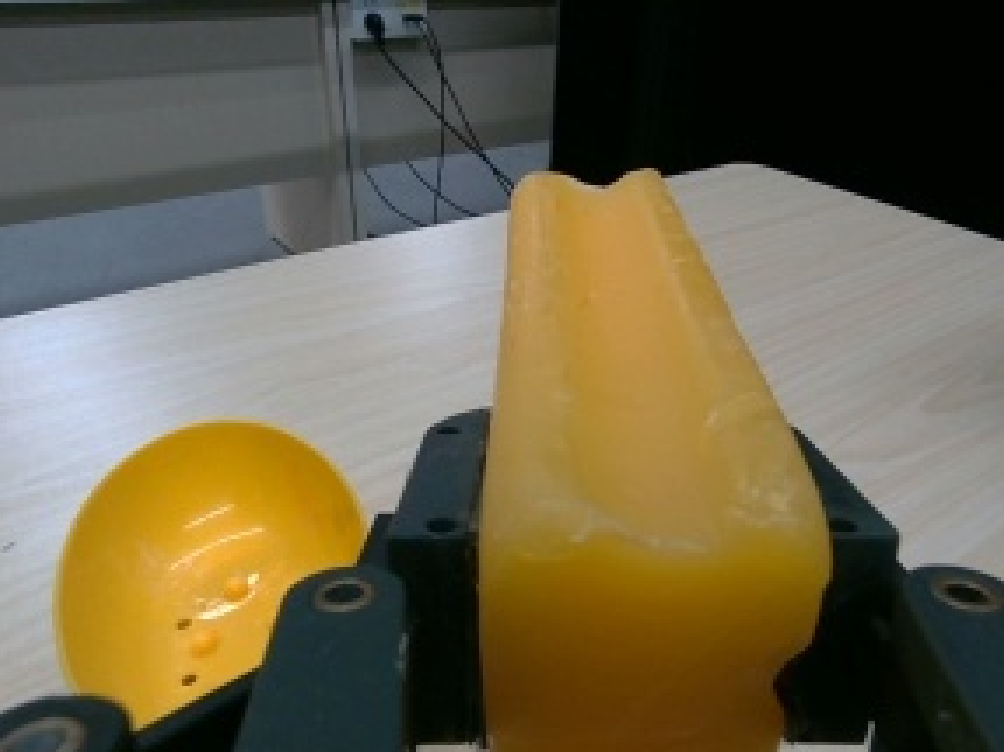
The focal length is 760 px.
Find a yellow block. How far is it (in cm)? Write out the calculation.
Location: (652, 512)
Opposite edges: (484, 503), (820, 503)
Size in the image = 820 − 484 = 336 px
Real size ≈ 3.1 cm
Depth = focal length × real size / size in the image = 760 × 3.1 / 336 = 7.0 cm
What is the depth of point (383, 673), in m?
0.060
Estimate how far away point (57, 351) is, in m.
0.387
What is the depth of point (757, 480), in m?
0.072
